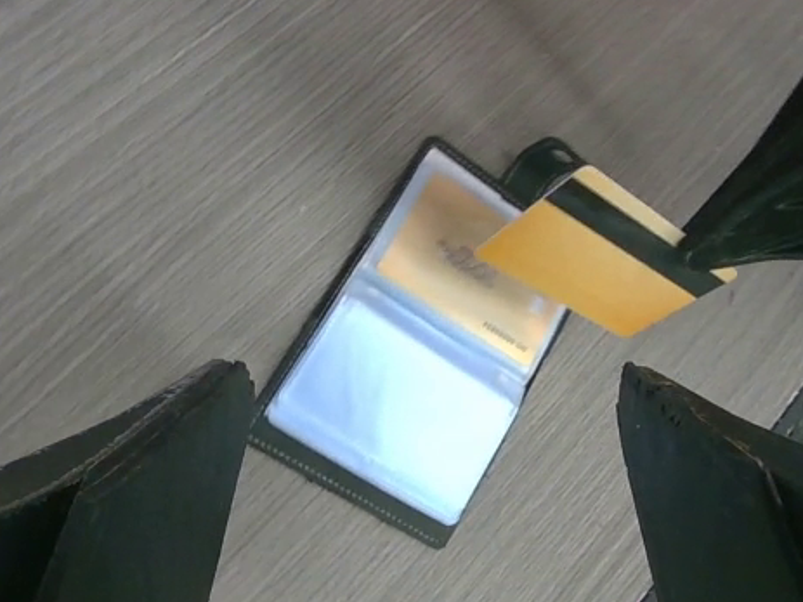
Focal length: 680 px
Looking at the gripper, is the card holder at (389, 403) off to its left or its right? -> left
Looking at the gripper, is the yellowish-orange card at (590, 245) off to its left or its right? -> right
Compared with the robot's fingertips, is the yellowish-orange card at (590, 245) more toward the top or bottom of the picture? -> top
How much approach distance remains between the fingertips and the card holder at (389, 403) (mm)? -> 69 millimetres
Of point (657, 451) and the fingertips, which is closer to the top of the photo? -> the fingertips
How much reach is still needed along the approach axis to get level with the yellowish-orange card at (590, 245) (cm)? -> 8.0 centimetres
